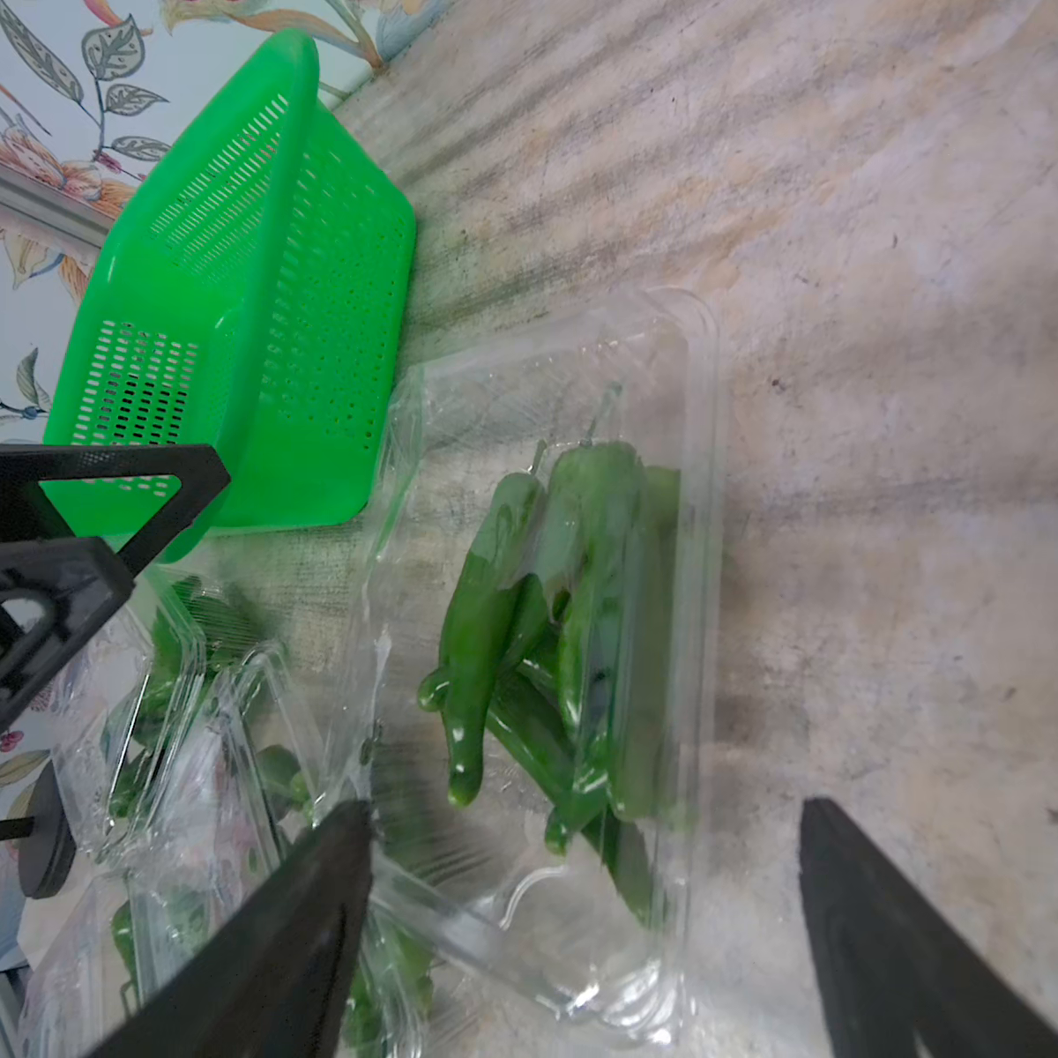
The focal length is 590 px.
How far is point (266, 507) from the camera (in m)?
0.289
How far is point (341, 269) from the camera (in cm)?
31.4
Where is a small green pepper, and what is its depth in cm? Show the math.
Position in the image: (482, 600)
Opposite edges: (441, 628), (505, 642)
Size in pixels = √((505 − 441)² + (642 − 628)²) = 66 px
Actual size ≈ 2.1 cm
Distance = focal length × actual size / size in pixels = 590 × 2.1 / 66 = 18.8 cm
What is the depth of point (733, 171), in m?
0.235
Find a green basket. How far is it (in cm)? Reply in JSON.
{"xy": [224, 292], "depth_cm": 52.2}
